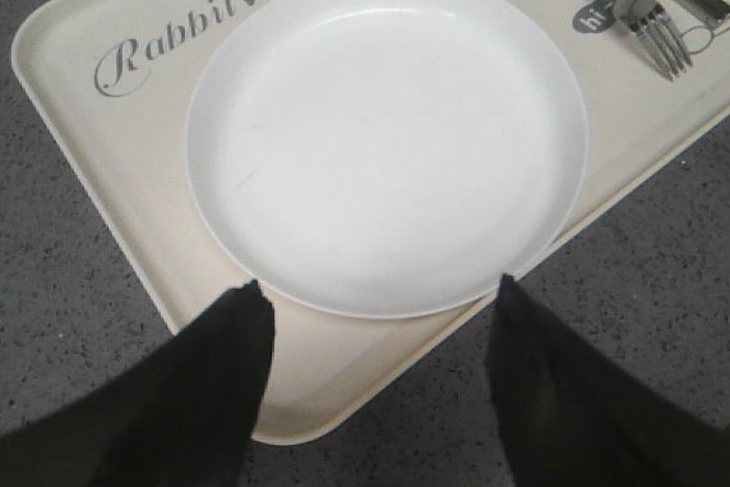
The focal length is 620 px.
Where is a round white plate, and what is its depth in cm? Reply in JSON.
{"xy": [386, 129], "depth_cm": 30.6}
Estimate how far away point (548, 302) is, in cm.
26.7
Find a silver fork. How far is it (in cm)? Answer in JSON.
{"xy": [636, 10], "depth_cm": 32.4}
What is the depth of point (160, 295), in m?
0.26
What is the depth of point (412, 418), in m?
0.25
